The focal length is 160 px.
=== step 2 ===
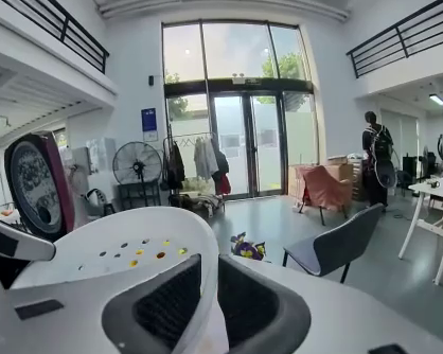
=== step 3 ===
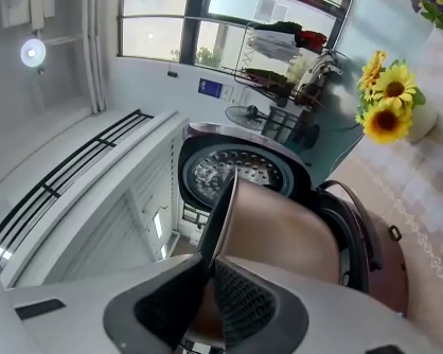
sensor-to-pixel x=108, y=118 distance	3.3 metres
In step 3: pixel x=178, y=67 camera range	2.7 metres
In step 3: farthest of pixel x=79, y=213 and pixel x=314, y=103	pixel x=314, y=103
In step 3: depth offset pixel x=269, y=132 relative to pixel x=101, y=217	1.4 metres
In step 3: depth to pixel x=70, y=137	2.6 metres
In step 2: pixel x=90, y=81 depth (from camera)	1.9 metres
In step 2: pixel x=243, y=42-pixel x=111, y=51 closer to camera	pixel x=111, y=51
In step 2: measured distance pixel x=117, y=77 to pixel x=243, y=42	3.0 metres
